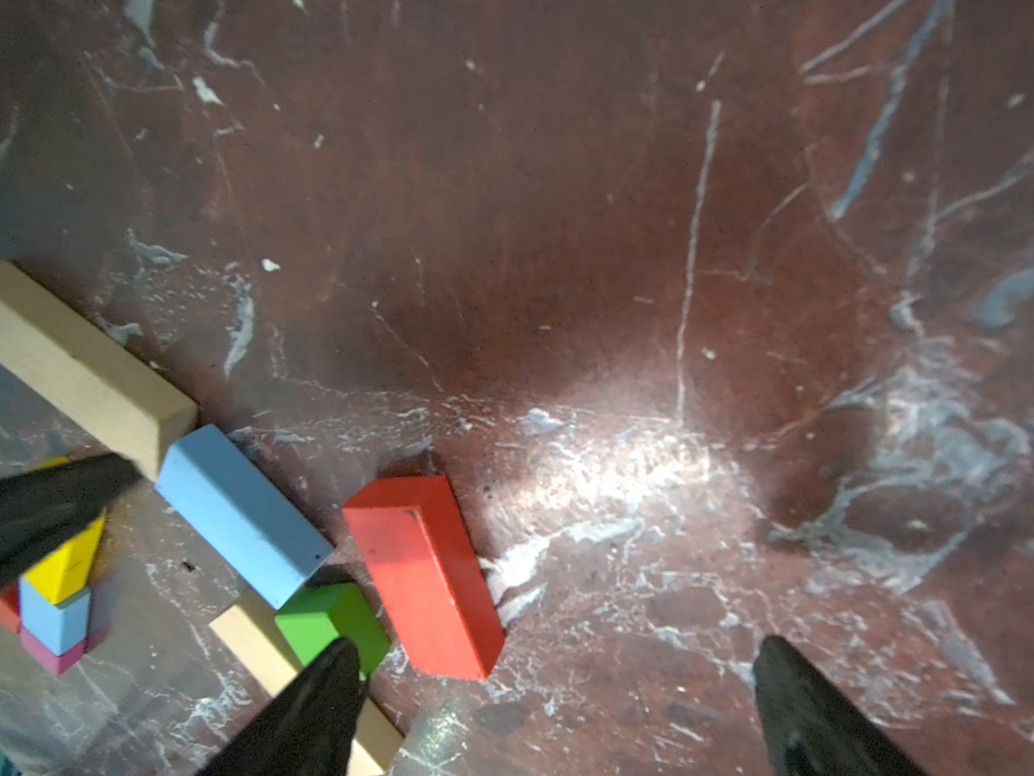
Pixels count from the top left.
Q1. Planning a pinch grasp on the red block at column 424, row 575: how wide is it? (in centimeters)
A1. 3.3

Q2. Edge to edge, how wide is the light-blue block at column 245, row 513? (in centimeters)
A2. 3.0

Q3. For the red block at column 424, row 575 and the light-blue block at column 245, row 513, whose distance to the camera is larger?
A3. light-blue block

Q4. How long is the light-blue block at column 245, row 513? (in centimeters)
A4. 6.1

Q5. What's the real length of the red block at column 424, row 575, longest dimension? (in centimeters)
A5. 6.5

